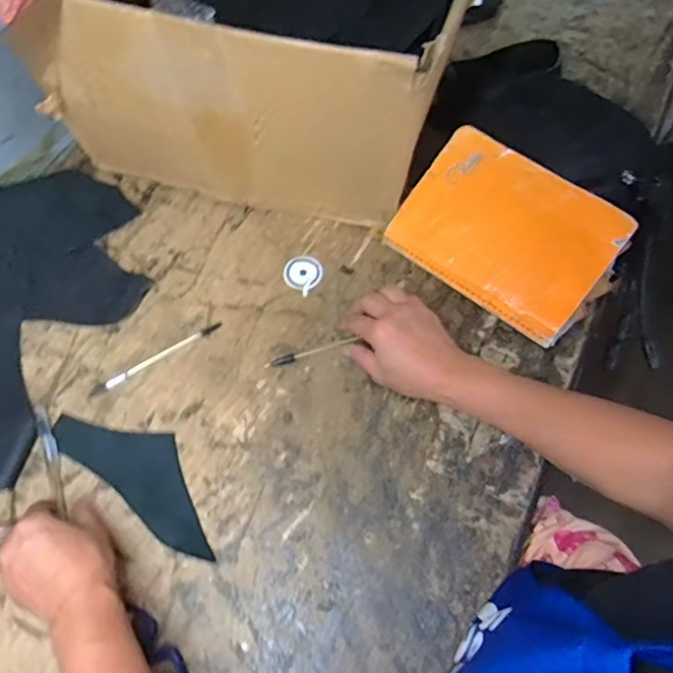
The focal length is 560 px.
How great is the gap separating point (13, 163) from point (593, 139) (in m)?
0.618

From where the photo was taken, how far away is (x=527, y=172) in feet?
1.815

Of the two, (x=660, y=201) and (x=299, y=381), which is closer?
(x=299, y=381)

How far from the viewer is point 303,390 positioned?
1.751 feet

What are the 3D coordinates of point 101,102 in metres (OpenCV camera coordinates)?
(-0.213, -0.212, 0.511)

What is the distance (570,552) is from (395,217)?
14.18 inches

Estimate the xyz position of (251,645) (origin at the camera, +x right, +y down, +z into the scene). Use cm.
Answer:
(-6.7, 24.3, 44.3)

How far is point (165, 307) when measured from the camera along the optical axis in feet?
1.898

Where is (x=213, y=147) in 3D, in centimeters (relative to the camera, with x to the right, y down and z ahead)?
(-11.8, -18.1, 54.0)

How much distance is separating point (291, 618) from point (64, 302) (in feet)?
1.247

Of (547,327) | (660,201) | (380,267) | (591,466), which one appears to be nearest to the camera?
(591,466)

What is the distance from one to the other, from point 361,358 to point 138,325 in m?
0.230

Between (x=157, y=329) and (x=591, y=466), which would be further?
(x=157, y=329)

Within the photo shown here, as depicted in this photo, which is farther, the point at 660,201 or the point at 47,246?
the point at 660,201

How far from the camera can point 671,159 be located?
1.425 meters

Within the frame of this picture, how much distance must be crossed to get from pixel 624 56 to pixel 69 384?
751 millimetres

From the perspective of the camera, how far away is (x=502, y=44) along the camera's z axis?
0.734 m

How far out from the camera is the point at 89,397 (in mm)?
536

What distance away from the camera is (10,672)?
438 millimetres

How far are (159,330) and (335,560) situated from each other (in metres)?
0.279

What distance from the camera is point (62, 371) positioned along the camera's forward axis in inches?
21.55

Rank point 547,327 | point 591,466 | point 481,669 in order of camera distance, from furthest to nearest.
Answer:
point 547,327, point 591,466, point 481,669

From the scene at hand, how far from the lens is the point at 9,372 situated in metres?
0.551
